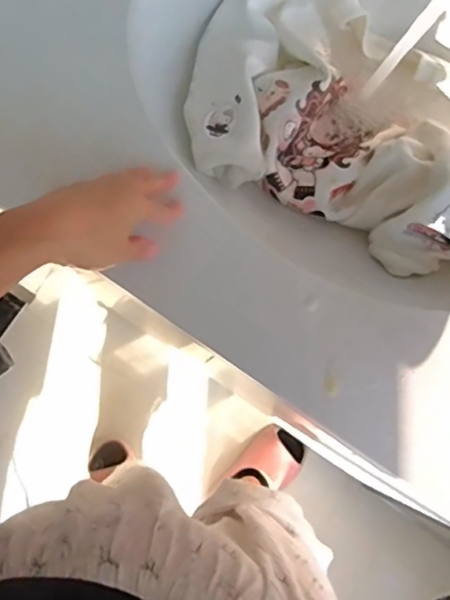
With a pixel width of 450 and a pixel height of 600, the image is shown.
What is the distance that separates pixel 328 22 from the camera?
664 millimetres

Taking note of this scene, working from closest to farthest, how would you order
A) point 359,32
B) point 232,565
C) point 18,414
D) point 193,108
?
1. point 232,565
2. point 193,108
3. point 359,32
4. point 18,414

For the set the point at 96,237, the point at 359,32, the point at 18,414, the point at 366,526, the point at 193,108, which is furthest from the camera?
the point at 18,414

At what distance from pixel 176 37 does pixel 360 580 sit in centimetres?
93.5

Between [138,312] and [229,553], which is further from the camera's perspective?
[138,312]

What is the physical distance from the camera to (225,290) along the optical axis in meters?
0.481

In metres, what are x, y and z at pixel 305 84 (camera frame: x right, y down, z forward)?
(0.081, -0.219, 0.590)

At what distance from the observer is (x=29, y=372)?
50.14 inches

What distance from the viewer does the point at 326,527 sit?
1.166m

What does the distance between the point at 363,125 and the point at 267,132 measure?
13.0 cm

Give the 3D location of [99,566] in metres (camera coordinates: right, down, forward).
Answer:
(-0.082, 0.171, 0.388)

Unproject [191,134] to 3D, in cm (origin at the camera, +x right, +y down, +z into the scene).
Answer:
(-3.5, -16.8, 58.4)

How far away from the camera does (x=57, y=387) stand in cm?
128.0

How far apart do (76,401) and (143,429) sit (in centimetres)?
15.8

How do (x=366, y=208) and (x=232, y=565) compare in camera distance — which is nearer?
(x=232, y=565)

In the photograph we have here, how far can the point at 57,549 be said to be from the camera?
0.401m

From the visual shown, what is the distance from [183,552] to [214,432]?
0.873 meters

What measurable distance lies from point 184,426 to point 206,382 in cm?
10.4

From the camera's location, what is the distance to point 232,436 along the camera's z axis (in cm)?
127.8

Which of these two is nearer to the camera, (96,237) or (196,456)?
(96,237)

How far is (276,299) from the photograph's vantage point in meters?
0.497

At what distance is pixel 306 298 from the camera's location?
1.667 feet

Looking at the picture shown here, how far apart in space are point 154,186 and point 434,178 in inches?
10.91
